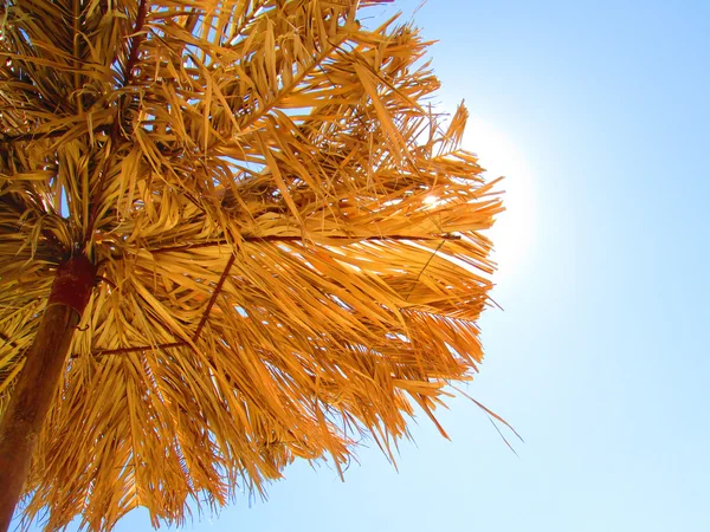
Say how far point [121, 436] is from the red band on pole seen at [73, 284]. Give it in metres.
0.78

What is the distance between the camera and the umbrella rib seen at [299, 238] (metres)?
2.31

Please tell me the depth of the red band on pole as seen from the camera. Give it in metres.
2.20

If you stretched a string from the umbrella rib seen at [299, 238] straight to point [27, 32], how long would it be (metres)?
0.85

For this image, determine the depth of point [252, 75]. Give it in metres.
1.92

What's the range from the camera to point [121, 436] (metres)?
2.78

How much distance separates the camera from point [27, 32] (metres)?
1.92

